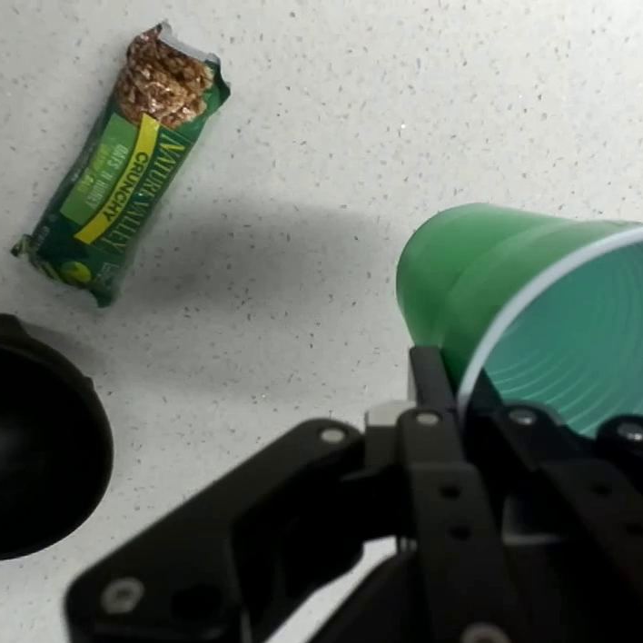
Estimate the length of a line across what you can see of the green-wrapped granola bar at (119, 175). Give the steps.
True size ≈ 12.6 cm
Edge pixels: (59, 280), (192, 49)
Size in the image = √((192 - 59)² + (280 - 49)²) = 267 px
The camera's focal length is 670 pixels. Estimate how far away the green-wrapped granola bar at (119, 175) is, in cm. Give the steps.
Depth = focal length × true size / size in the image = 670 × 12.6 / 267 = 31.6 cm
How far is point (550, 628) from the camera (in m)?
0.08
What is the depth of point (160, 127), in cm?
29.4
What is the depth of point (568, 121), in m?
0.35
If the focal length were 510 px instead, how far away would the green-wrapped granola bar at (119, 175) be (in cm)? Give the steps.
Depth = focal length × true size / size in the image = 510 × 12.6 / 267 = 24.1 cm
